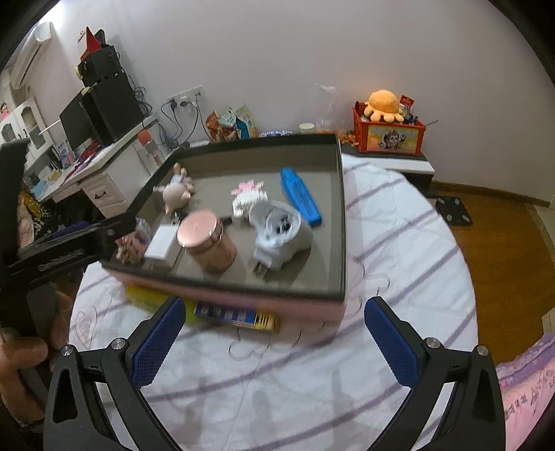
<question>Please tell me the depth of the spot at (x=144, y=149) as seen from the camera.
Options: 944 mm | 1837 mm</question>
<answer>944 mm</answer>
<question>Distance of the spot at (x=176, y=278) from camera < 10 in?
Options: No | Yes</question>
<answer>Yes</answer>
